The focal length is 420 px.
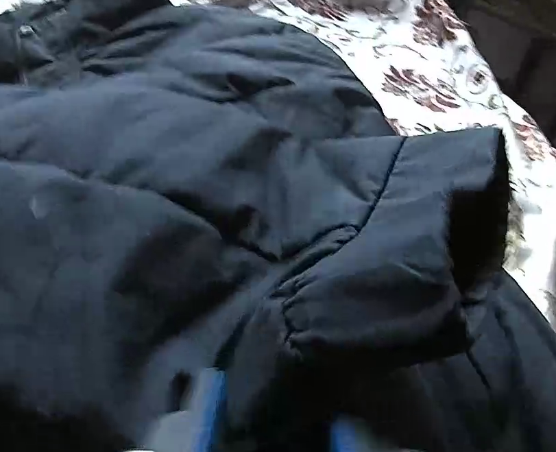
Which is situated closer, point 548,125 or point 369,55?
point 369,55

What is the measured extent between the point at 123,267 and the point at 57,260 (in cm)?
2.1

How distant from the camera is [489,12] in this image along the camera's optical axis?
3.573 feet

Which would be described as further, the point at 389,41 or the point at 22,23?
the point at 389,41

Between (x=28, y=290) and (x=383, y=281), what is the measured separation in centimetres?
9.6

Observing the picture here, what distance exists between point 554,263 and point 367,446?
0.359 meters

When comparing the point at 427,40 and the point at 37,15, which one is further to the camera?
the point at 427,40

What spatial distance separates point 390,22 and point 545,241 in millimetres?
715

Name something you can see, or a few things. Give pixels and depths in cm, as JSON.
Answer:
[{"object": "big black jacket", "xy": [114, 208], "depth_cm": 12.6}]

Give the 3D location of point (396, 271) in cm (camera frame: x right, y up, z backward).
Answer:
(2.5, -0.9, -8.5)

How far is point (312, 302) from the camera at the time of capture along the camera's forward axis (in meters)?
0.087

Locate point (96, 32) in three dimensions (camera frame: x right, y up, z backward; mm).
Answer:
(-167, 185, -338)

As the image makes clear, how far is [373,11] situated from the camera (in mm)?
917

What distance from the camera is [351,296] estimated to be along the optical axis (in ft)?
0.281

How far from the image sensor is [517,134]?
62.2 centimetres

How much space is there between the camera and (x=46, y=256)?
111mm

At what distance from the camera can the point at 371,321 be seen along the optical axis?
3.29 inches

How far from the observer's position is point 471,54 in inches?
29.66
